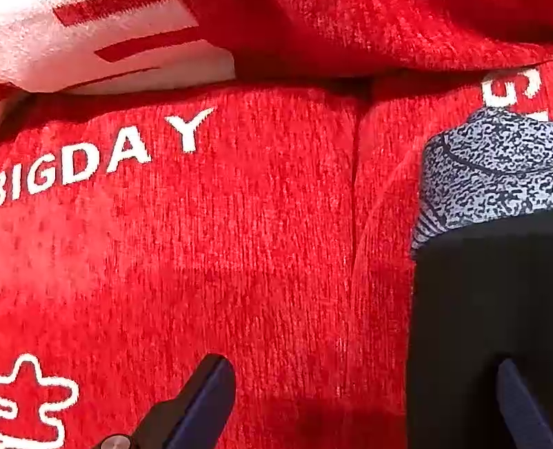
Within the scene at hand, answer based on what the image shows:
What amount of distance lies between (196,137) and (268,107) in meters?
0.043

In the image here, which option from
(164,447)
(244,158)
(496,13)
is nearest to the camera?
(164,447)

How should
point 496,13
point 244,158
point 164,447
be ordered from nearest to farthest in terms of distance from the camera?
point 164,447, point 496,13, point 244,158

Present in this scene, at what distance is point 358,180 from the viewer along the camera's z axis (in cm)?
21.5

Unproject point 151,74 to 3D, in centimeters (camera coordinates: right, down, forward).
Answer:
(-7.5, -8.5, 22.6)

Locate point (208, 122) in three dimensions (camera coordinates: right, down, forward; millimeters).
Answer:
(-39, -56, 230)

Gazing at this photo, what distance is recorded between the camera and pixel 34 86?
212 mm

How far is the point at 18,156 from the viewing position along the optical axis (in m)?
0.262

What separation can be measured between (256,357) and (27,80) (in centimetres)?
19.7

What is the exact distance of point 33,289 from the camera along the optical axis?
224 mm

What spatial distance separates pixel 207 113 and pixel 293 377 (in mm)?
147

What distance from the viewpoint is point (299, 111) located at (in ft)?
0.740

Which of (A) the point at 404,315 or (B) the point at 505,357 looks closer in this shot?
(B) the point at 505,357

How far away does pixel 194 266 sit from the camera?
8.16 inches

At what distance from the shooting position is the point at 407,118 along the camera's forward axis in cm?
20.9

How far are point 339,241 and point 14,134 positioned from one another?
0.832ft

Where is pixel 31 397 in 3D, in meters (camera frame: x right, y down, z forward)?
(-0.148, 0.095, 0.201)

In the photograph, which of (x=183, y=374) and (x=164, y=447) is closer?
(x=164, y=447)

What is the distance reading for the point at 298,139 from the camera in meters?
0.221

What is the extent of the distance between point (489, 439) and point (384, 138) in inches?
6.28

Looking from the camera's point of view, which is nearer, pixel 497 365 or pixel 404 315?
pixel 497 365

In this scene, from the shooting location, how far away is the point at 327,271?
201mm
